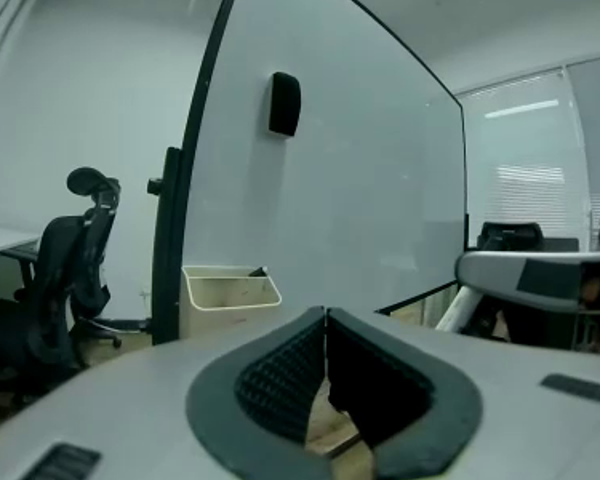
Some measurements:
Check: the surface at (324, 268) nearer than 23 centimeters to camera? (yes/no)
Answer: no
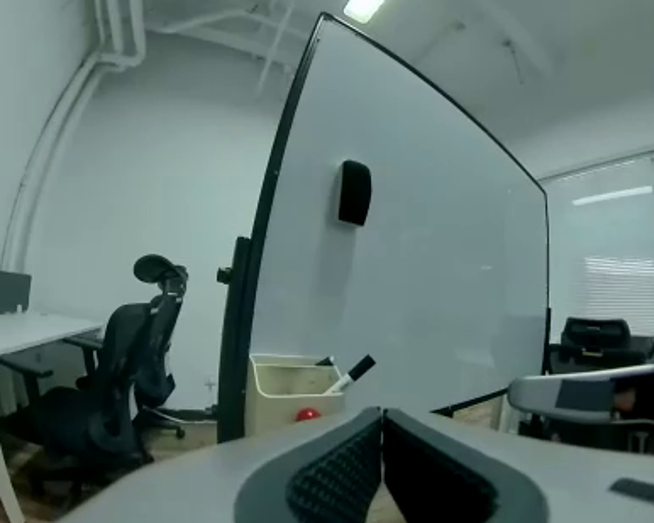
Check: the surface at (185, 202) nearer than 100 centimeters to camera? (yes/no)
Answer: no
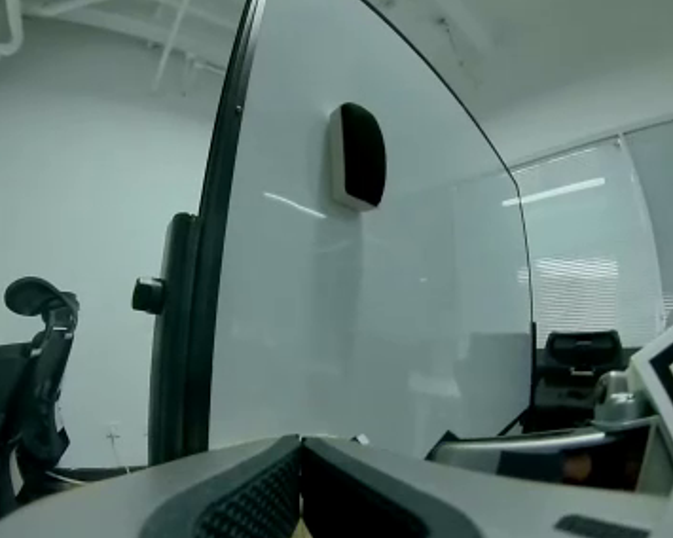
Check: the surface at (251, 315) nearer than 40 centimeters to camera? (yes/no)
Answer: yes
